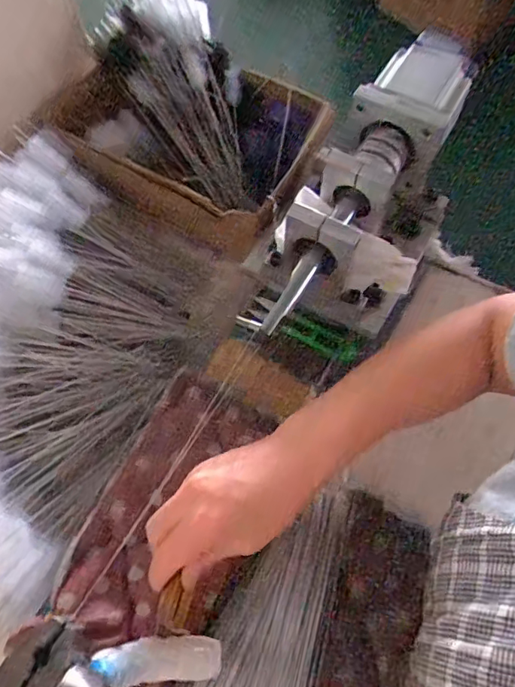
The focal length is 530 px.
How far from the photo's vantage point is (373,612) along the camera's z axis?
43.0 cm

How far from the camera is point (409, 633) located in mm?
421

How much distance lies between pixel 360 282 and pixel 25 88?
433mm

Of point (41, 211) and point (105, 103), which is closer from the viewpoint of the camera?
point (41, 211)

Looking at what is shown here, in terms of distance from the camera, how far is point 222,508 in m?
0.322

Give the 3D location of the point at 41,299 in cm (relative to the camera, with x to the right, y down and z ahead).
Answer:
(-18.9, -3.8, 46.2)

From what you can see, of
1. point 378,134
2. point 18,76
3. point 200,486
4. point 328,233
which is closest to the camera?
point 200,486

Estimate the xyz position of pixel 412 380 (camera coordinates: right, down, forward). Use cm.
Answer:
(11.0, 2.6, 37.5)

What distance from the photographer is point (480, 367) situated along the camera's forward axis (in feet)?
1.250

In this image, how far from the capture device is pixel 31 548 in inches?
16.02

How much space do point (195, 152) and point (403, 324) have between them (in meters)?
0.311

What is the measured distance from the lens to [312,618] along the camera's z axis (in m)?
0.430

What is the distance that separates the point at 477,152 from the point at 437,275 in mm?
154

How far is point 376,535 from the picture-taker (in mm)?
444

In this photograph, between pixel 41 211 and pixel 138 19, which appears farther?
pixel 138 19

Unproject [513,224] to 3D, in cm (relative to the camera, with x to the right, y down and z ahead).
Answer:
(28.0, -13.0, 58.1)

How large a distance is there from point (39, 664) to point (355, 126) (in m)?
0.474

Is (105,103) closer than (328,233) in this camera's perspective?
No

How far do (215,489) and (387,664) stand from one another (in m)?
0.221

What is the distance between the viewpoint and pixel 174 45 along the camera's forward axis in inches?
24.22

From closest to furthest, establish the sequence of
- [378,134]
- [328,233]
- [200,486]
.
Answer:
1. [200,486]
2. [328,233]
3. [378,134]

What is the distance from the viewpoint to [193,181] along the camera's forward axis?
0.626 metres

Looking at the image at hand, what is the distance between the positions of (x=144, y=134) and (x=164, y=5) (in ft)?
0.462
